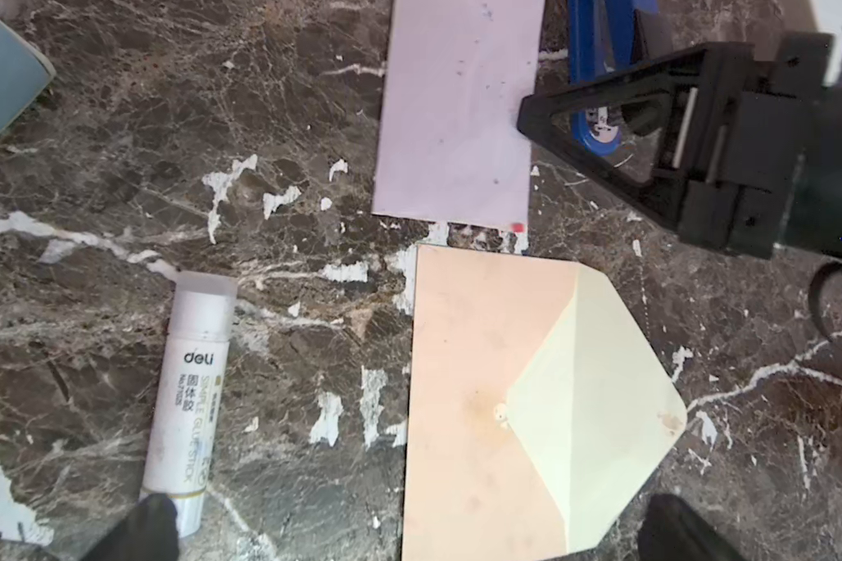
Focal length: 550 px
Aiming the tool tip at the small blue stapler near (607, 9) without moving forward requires 0.130m to the right and 0.039m up.
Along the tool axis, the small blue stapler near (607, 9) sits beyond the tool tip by 0.297m.
